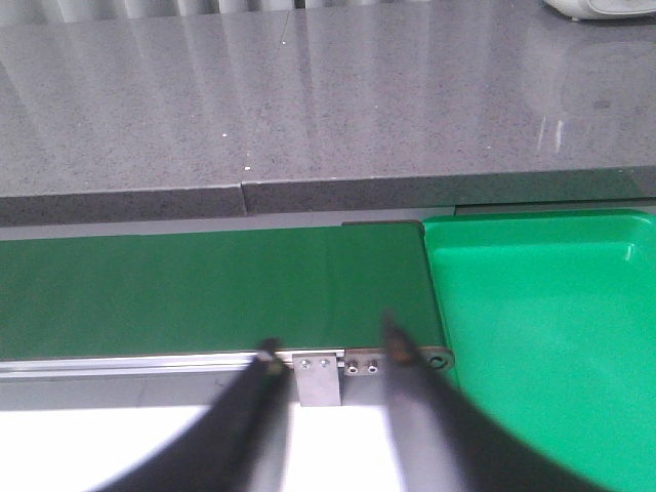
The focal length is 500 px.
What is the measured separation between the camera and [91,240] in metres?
0.498

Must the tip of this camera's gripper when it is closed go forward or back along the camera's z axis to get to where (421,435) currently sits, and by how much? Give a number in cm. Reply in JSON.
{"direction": "back", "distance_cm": 4.0}

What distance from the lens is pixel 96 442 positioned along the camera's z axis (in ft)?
1.348

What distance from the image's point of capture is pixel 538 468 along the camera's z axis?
6.5 cm

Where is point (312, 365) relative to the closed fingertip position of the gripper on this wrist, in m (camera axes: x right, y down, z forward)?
(-0.013, 0.068, 0.269)

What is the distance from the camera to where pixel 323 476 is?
0.377 m

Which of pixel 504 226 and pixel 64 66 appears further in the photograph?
pixel 64 66

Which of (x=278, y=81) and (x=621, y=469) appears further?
(x=278, y=81)

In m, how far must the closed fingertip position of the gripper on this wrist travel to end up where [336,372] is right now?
0.285

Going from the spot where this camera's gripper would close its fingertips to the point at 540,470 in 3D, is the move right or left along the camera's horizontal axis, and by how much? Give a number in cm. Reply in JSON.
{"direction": "right", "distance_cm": 2.4}

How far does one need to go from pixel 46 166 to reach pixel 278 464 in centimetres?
57.8

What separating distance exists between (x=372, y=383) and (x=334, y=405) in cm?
3.9

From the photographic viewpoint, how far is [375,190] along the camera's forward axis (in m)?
0.521

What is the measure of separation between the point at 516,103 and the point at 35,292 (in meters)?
0.561

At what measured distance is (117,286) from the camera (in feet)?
1.466

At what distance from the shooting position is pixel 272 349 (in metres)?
0.103

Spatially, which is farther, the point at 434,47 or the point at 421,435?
the point at 434,47

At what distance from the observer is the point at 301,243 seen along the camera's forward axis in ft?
1.553

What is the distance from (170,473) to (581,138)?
57.6 cm

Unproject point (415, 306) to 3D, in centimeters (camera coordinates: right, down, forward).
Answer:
(7.3, 5.9, 40.6)

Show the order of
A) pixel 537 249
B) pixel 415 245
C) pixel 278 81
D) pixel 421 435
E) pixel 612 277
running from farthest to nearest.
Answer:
pixel 278 81, pixel 537 249, pixel 612 277, pixel 415 245, pixel 421 435

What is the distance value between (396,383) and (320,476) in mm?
319

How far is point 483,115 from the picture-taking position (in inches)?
23.68

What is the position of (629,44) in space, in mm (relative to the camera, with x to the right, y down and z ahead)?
(449, -279, 748)

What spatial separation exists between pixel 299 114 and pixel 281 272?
0.268 metres

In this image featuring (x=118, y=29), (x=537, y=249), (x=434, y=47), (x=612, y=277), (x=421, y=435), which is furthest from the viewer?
(x=118, y=29)

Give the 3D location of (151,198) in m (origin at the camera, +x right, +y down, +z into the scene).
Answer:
(-0.181, -0.037, 0.528)
